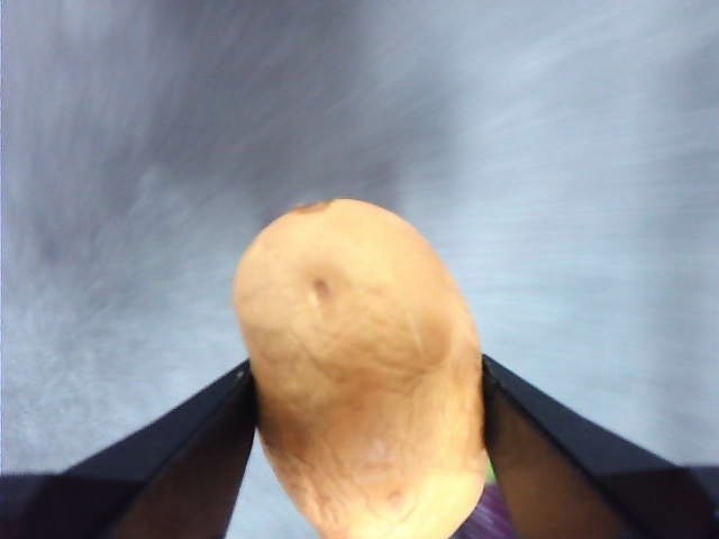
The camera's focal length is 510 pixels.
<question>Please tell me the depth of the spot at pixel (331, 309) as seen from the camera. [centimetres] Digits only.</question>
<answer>11.0</answer>
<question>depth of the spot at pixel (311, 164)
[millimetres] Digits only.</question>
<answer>202</answer>
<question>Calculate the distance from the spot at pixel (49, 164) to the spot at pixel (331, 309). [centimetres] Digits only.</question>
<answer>12.8</answer>
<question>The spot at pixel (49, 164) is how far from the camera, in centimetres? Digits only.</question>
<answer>17.6</answer>
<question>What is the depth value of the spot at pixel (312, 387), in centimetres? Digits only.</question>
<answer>11.3</answer>
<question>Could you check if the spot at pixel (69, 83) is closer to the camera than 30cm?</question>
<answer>yes</answer>
